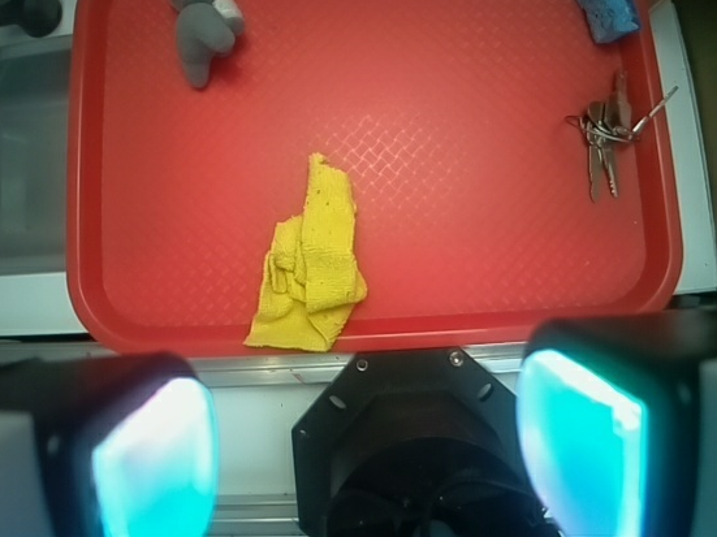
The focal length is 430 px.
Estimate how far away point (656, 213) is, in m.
0.29
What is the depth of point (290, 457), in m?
0.28
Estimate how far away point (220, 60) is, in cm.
30.3
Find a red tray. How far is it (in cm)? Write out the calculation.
Position in the image: (418, 50)
Opposite edges: (69, 148), (664, 120)
Span in pixels = sqrt((664 - 69)**2 + (148 - 120)**2) = 596 px
Actual span ~ 41.8 cm
Distance from the camera = focal length * actual span / span in pixels = 430 * 41.8 / 596 = 30.2 cm
